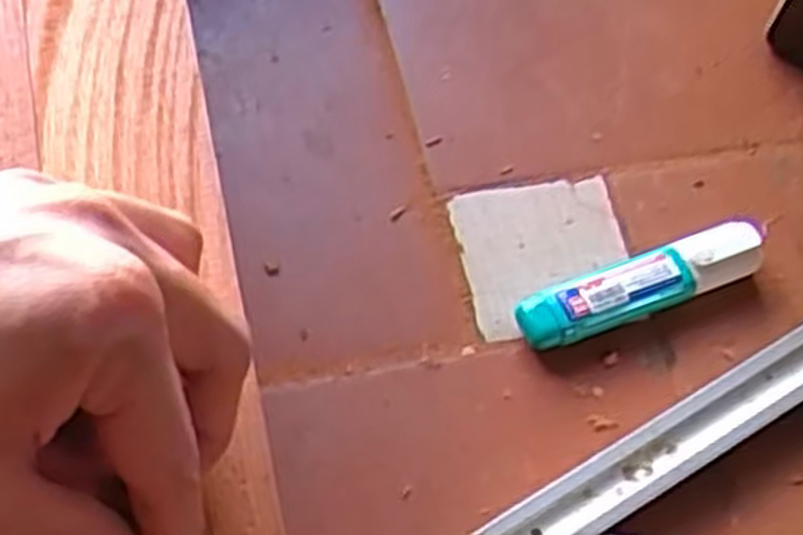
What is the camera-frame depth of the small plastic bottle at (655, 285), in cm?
43.4
